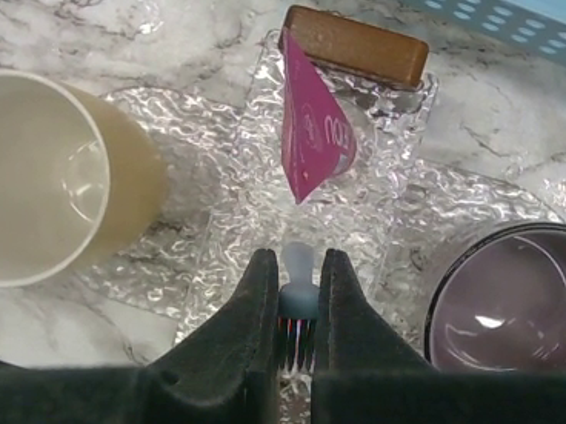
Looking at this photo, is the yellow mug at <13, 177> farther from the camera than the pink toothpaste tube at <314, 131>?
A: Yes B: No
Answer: A
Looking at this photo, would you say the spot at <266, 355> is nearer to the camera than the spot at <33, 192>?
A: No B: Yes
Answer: B
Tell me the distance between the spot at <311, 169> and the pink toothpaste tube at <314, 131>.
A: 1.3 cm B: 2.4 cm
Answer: A
